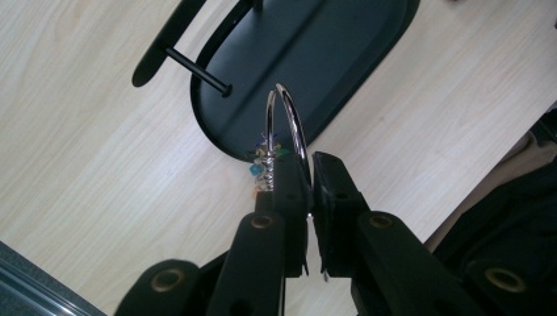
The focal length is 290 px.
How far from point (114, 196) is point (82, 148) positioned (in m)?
0.067

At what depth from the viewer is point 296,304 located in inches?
14.44

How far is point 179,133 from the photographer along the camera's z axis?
0.331m

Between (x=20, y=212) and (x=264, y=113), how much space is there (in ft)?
1.014

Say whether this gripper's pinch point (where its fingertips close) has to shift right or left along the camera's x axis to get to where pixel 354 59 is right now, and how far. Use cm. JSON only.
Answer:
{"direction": "right", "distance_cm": 7.8}

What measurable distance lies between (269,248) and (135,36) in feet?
1.093

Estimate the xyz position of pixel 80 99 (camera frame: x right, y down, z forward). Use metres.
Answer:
(-0.223, -0.066, 0.319)

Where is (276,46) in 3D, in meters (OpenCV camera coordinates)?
(-0.002, -0.126, 0.322)

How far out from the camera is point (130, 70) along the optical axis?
319 mm

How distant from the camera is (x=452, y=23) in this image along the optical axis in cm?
33.1

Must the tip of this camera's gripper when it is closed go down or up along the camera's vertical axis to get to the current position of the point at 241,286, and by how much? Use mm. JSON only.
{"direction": "down", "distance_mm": 16}

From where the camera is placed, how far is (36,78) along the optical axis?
0.314 metres

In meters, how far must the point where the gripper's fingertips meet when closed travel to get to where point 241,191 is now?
0.239

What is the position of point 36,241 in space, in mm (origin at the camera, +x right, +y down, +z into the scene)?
(-290, 99, 338)

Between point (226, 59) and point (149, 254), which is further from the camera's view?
point (149, 254)

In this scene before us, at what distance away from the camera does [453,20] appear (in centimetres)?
33.1

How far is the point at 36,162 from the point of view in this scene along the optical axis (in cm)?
32.6

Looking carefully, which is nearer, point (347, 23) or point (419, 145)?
point (347, 23)

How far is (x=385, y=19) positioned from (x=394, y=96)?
8.9cm

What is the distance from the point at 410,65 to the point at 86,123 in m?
0.382

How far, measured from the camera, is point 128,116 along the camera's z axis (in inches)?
12.79

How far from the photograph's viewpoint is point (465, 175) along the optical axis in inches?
13.98

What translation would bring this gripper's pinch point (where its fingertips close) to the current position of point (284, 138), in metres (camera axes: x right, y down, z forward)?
(-0.003, -0.030, 0.225)

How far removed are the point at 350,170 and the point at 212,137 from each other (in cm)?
16.9

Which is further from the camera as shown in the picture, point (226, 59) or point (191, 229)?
point (191, 229)
